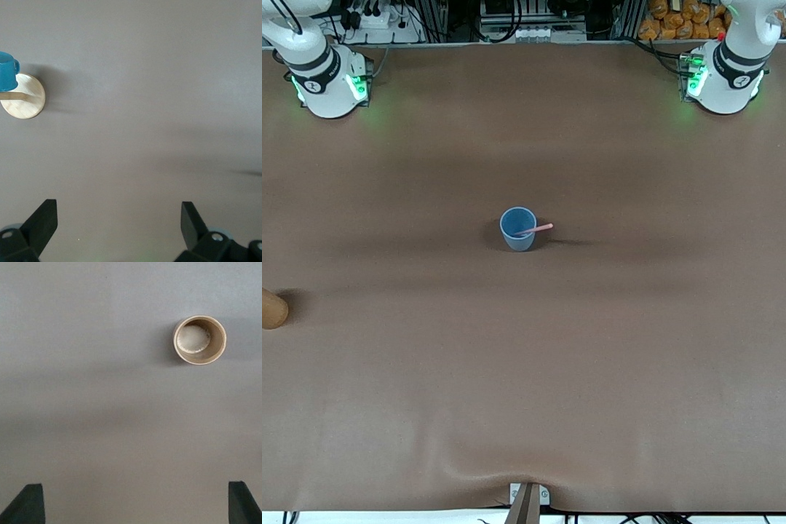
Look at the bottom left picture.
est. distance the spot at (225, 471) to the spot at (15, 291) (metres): 0.56
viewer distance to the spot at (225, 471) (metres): 0.65
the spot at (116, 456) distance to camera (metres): 0.67
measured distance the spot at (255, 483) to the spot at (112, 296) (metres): 0.48
